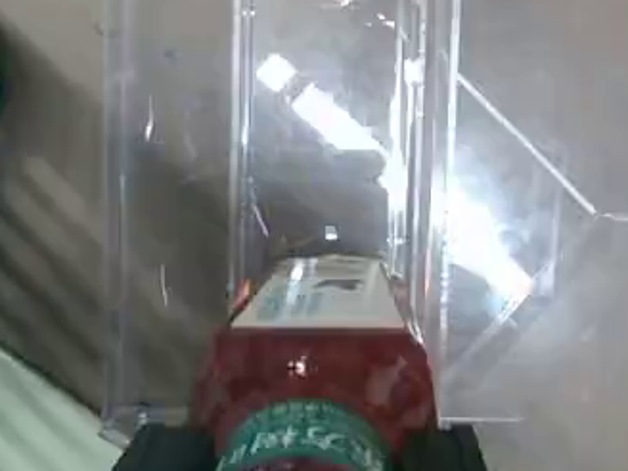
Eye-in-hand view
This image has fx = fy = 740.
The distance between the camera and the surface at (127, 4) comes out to 38.8cm.
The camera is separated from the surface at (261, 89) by 39.0cm.
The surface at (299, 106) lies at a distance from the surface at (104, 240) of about 12.6cm.
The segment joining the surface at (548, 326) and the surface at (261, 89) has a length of 20.1cm.
